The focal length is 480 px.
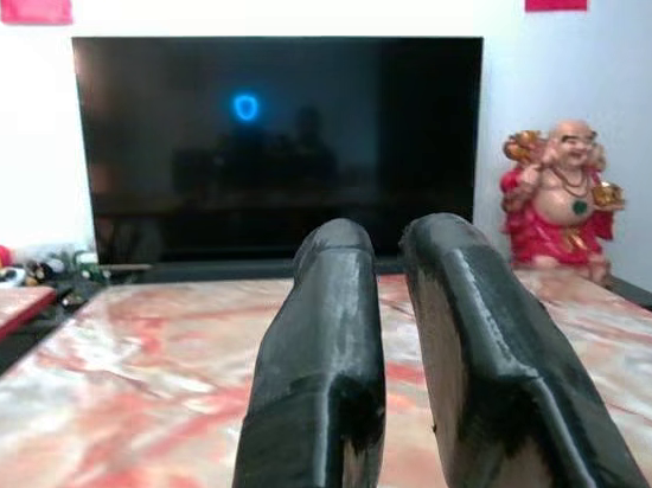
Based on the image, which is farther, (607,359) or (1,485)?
(607,359)

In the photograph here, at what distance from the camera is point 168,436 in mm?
439

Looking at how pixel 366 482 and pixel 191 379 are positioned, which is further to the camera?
pixel 191 379

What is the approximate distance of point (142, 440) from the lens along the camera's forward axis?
0.433 meters

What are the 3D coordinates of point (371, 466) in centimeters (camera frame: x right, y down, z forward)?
(0.7, 3.3, 7.1)

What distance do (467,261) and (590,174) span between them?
145.3cm

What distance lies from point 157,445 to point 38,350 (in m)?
0.300

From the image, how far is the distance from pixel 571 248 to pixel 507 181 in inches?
9.91

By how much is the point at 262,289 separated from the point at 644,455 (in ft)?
1.988

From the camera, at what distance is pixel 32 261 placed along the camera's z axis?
1427 mm

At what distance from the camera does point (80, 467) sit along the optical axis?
0.399m

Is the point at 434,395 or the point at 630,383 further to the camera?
the point at 630,383

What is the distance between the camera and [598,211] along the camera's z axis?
51.62 inches

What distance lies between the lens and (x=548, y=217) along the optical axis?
51.29 inches

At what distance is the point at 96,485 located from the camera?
1.239 ft

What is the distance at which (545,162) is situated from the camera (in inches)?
50.73

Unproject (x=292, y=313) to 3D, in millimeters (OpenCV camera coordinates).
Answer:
(-5, 10, 71)
